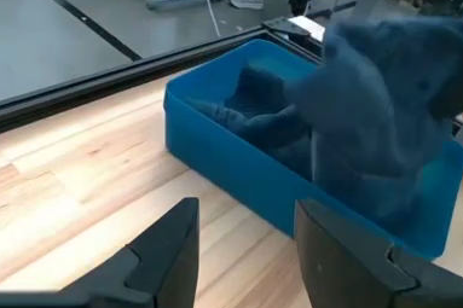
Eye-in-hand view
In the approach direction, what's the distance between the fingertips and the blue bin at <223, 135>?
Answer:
8 inches.
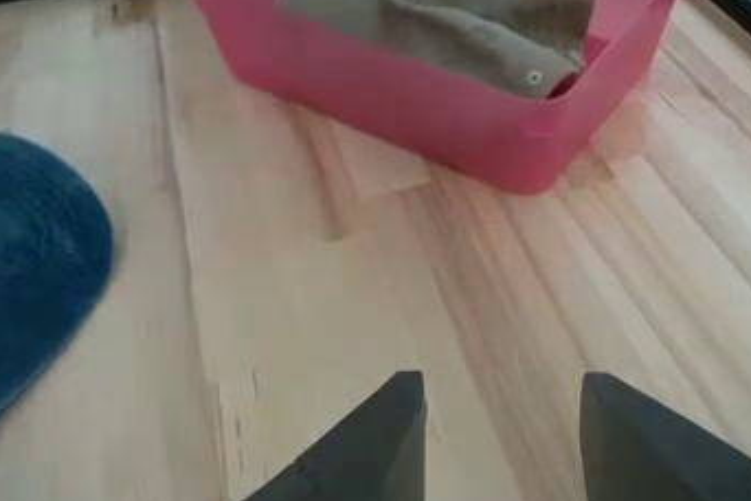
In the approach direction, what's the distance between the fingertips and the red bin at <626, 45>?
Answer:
12 inches.
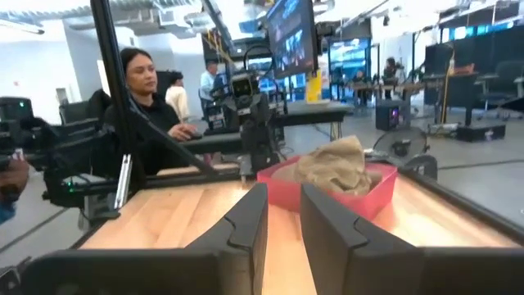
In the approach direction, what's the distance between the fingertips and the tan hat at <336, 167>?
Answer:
15 inches.
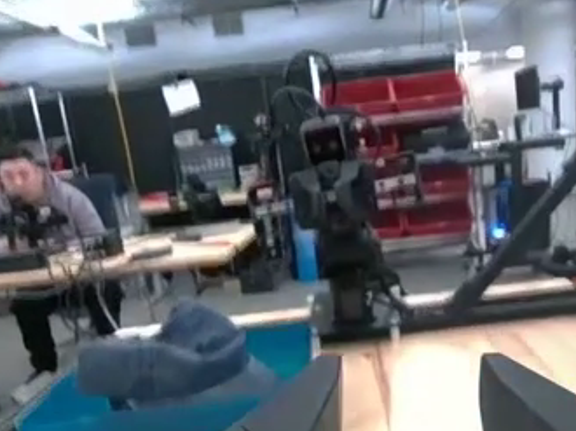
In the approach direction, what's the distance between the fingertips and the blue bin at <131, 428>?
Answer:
12 inches.
